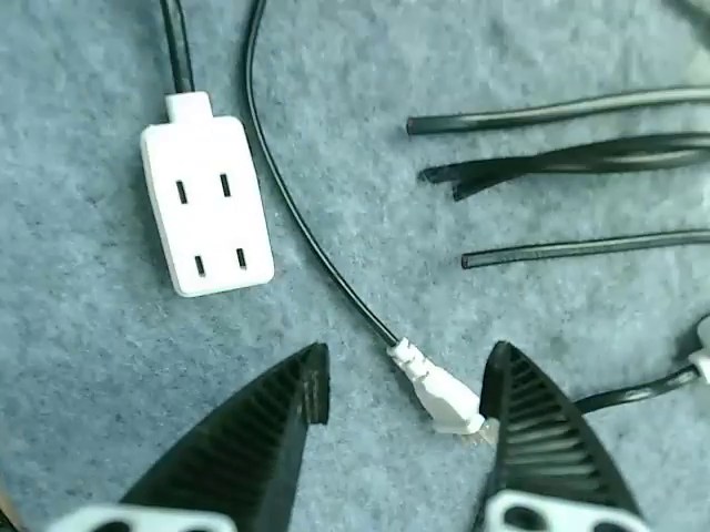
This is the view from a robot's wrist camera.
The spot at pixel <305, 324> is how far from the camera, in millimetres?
~175 mm
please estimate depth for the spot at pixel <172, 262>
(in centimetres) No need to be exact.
~14 cm
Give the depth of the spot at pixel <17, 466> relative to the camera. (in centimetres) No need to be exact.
~18 cm
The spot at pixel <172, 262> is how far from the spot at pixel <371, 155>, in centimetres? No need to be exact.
~7 cm
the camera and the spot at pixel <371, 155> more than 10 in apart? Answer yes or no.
no
